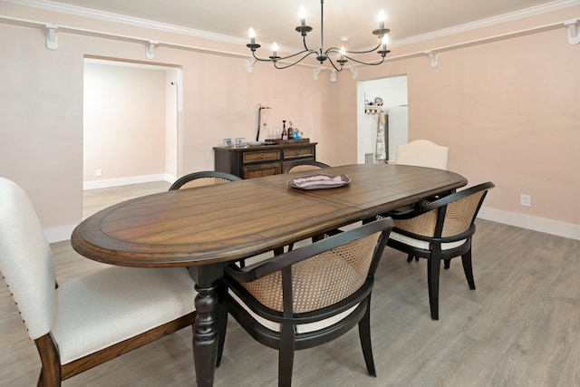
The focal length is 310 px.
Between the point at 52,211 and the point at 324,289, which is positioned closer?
the point at 324,289

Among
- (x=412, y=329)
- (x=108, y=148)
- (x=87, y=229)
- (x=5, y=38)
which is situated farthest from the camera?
(x=108, y=148)

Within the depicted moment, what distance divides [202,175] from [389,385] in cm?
171

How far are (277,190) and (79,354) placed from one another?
1206 mm

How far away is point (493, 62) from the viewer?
366 centimetres

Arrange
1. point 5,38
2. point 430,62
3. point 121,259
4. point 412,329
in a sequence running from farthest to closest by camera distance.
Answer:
point 430,62
point 5,38
point 412,329
point 121,259

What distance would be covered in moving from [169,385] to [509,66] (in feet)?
14.4

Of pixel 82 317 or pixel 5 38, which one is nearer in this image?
pixel 82 317

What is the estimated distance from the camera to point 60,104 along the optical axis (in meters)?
3.16

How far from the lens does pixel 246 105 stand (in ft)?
14.5

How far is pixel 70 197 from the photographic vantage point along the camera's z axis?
3342 mm

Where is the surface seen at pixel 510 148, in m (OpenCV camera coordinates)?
(2.57, -0.53, 3.64)

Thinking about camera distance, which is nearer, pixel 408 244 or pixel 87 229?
pixel 87 229

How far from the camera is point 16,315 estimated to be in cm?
193

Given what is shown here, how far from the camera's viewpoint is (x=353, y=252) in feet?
3.73

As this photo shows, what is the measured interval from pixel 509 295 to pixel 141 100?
6.68 metres

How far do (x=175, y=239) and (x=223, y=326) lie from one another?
1.99 feet

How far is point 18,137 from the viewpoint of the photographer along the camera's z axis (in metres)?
3.00

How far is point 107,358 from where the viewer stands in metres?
1.11

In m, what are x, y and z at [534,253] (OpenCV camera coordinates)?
(2.24, 0.55, 2.87)

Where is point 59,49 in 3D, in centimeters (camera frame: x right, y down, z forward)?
(-228, -143, 310)

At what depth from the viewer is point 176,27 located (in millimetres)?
3625

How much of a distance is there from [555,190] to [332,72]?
3.55m
